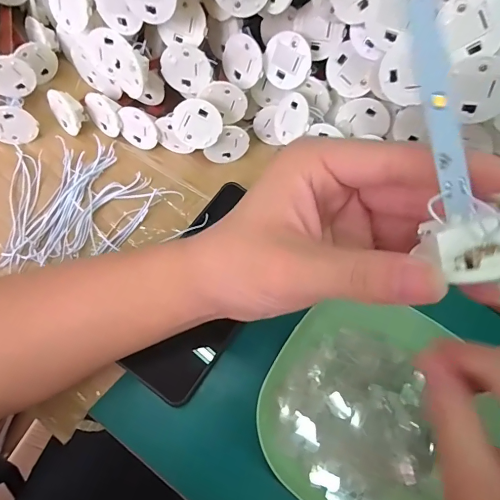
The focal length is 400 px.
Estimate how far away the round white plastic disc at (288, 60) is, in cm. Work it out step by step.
Edge pixels: (287, 30), (287, 90)
True size ~ 4.5 cm
Size in the image = 90 - 30 = 60 px
Distance from the camera = focal length * true size / size in the image = 400 * 4.5 / 60 = 30.0 cm
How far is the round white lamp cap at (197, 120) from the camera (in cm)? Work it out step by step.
Edge pixels: (171, 123), (222, 123)
True size ~ 4.0 cm
Size in the image = 222 - 171 = 51 px
Distance from the camera = focal length * true size / size in the image = 400 * 4.0 / 51 = 31.4 cm
